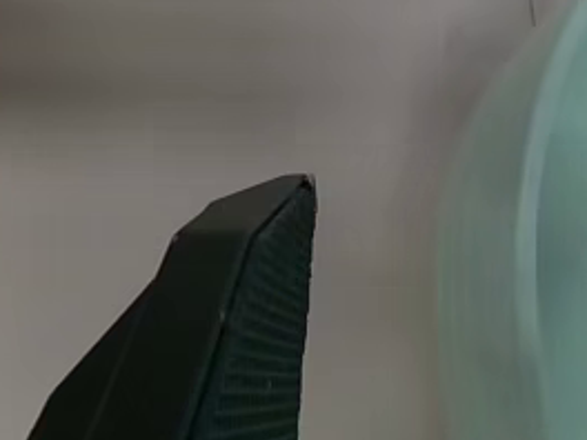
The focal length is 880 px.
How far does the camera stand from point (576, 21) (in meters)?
0.169

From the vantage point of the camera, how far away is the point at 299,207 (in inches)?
3.88

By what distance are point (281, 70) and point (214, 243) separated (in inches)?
3.37

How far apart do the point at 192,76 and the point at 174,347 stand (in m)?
0.089

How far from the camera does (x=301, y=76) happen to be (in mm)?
162

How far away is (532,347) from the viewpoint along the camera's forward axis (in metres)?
0.125

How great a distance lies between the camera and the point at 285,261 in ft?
0.297

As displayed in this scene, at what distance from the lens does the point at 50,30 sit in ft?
0.465

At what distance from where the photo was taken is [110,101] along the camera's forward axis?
5.71 inches

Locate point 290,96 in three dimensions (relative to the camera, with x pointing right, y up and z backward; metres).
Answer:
(0.000, 0.023, -0.160)

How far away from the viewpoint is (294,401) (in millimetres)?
92

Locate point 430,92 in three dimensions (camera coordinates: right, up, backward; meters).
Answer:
(0.028, 0.026, -0.176)

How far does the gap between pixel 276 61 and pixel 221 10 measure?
1.3cm

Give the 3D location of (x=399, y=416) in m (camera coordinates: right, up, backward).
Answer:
(0.017, -0.030, -0.140)

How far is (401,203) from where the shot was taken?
16.5 cm
